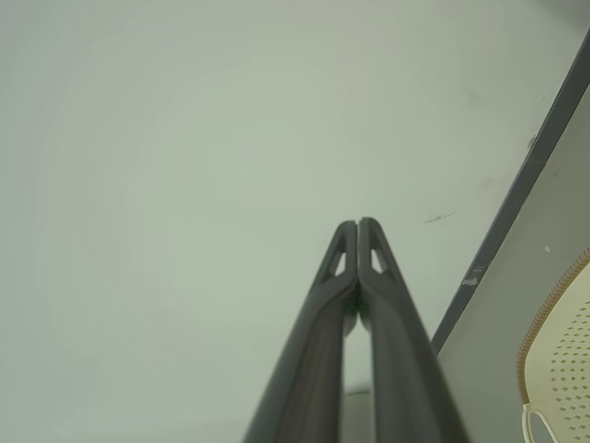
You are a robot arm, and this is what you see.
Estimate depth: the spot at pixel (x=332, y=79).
50.8cm
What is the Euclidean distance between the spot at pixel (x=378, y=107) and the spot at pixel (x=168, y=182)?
36.0cm
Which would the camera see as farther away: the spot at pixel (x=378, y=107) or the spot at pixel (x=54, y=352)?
the spot at pixel (x=54, y=352)
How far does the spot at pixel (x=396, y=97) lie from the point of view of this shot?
53.1cm
